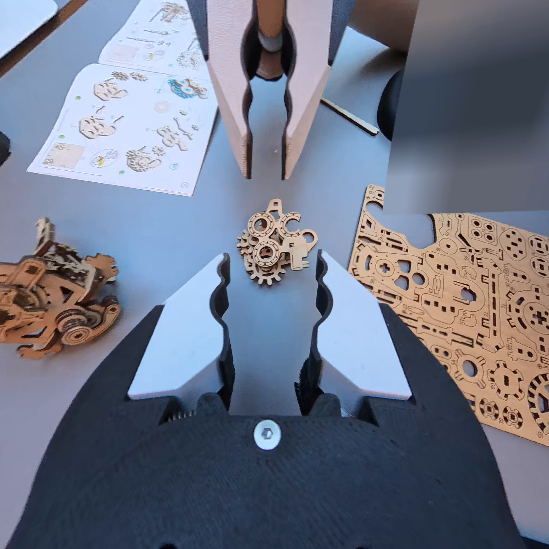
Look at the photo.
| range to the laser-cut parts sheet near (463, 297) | 181 millimetres. |
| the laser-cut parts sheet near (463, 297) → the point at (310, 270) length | 122 millimetres. |
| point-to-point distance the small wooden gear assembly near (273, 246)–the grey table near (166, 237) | 87 millimetres. |
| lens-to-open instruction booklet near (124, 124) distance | 219 millimetres. |
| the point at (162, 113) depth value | 225 millimetres. |
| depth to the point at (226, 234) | 187 millimetres. |
